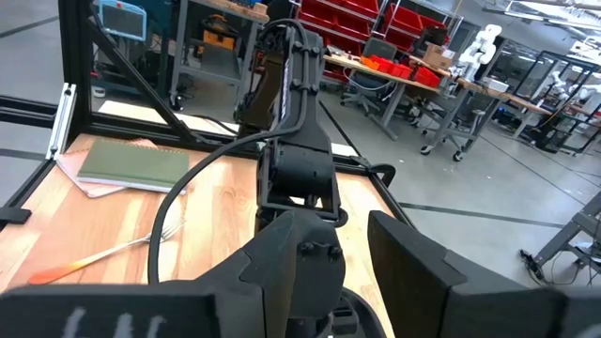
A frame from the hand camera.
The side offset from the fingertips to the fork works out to 12.9 inches left.
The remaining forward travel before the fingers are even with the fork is 8.1 inches.
